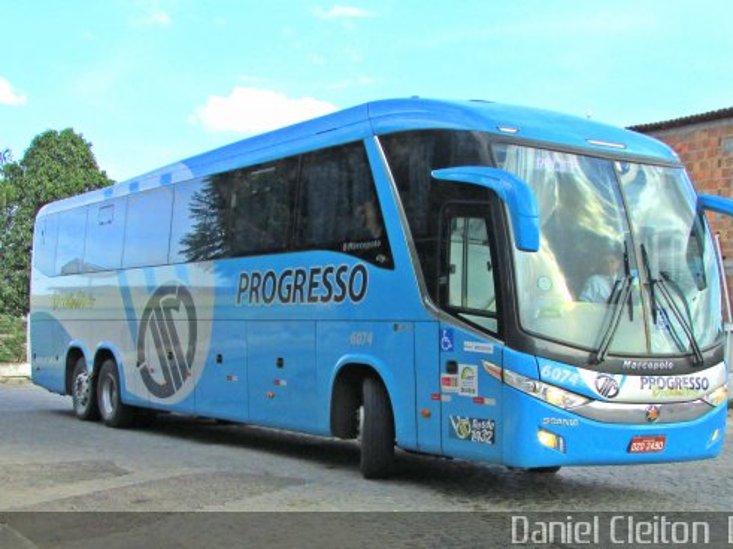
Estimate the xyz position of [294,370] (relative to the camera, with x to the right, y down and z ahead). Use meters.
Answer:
(-0.81, 1.09, 10.09)

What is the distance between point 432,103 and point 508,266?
1970mm

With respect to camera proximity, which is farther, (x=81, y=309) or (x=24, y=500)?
(x=81, y=309)

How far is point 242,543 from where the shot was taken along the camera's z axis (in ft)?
20.9

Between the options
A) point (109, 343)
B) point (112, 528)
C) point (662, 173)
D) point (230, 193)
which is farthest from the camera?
point (109, 343)

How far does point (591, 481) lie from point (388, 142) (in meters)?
4.06

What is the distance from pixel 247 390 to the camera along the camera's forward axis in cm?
1097

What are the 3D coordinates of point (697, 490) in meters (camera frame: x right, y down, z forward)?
(3.20, 2.08, 8.61)

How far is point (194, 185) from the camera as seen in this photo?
40.6 feet

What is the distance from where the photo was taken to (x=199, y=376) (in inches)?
474

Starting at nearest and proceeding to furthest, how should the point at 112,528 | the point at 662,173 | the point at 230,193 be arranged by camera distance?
the point at 112,528 < the point at 662,173 < the point at 230,193

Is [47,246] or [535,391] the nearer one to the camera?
[535,391]

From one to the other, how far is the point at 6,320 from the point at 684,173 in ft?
86.7

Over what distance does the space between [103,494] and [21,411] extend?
9665 mm

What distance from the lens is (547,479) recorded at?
30.4ft

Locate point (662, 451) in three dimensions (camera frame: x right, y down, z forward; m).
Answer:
(2.52, 1.51, 7.60)

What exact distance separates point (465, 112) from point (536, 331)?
2.18m

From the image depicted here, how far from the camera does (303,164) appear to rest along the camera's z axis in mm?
10183

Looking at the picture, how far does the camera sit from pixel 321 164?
9869 millimetres

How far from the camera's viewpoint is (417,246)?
8373 mm

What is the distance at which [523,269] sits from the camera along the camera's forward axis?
293 inches

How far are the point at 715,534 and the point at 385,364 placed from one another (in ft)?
10.9

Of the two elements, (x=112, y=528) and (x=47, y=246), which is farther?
(x=47, y=246)
